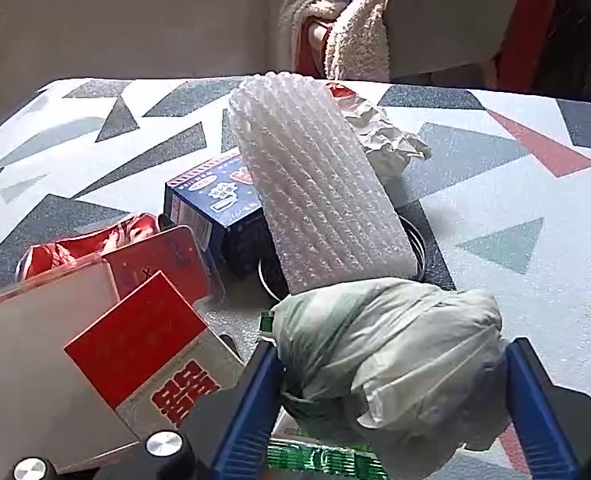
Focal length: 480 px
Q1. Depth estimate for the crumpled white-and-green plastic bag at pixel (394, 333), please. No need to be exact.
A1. That's 11 cm.

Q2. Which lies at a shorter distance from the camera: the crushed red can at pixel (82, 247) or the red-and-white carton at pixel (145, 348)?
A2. The red-and-white carton is closer to the camera.

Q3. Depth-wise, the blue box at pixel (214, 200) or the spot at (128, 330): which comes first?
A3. The spot at (128, 330), it seems.

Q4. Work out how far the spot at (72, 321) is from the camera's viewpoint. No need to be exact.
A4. Estimated at 22 cm.

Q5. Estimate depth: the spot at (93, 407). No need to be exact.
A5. I'd say 20 cm.

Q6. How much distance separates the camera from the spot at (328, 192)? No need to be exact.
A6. It's about 22 cm away.

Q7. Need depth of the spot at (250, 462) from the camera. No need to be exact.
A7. About 9 cm from the camera.

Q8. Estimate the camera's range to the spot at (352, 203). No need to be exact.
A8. Approximately 22 cm.

